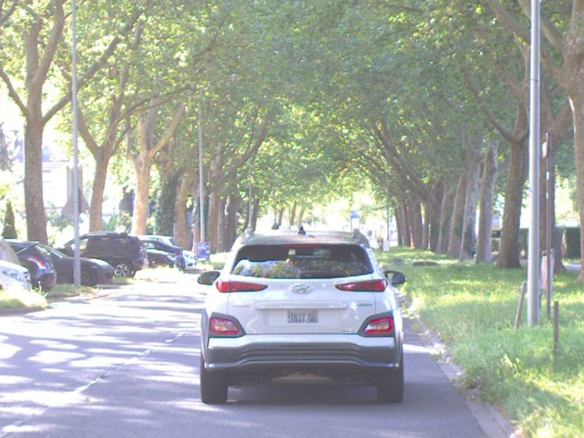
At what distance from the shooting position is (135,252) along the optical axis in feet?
253

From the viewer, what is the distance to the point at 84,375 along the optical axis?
77.0ft

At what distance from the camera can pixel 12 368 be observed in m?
24.5

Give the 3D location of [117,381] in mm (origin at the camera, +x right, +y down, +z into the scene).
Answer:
(-1761, 1625, 22470)

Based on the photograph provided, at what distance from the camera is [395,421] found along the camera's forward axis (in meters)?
18.2

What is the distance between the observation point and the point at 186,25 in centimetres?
7675

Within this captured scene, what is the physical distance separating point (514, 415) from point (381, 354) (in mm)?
1263

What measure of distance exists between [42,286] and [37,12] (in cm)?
2051

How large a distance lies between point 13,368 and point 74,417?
673 centimetres

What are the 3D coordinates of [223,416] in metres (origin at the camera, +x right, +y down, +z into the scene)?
(-0.56, 1.59, 18.08)

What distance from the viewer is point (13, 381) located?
73.1ft

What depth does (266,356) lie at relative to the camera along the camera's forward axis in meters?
18.8

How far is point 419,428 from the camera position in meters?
16.9

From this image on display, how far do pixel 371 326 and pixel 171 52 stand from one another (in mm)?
58755

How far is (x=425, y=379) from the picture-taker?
2266cm

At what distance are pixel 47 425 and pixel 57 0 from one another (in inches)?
1923

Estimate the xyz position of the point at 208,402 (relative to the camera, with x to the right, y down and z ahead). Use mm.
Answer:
(-732, 1605, 19602)
